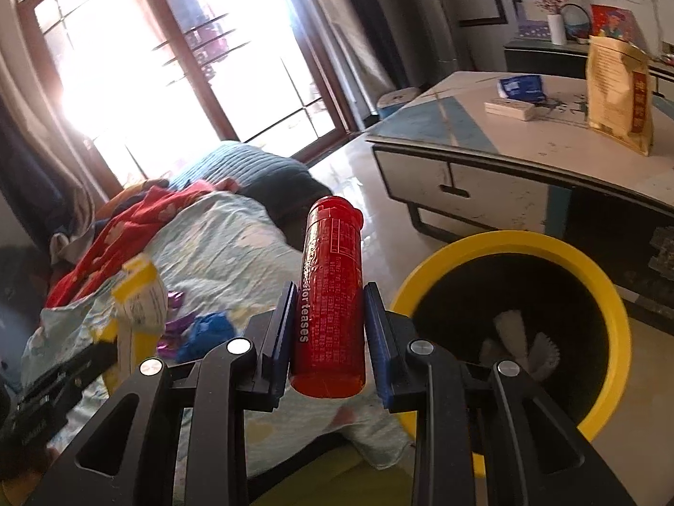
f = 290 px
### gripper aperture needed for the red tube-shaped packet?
25 mm

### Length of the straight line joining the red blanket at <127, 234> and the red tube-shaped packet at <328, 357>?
697 mm

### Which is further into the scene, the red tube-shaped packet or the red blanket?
the red blanket

